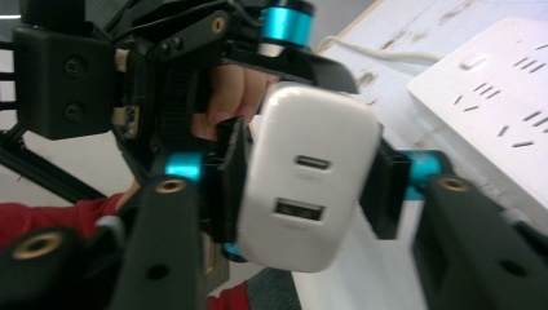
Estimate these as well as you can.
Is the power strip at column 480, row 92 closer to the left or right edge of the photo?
right
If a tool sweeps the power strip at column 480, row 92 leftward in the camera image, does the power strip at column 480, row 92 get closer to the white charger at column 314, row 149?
yes
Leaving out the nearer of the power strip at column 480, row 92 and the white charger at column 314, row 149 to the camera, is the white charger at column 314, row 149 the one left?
no
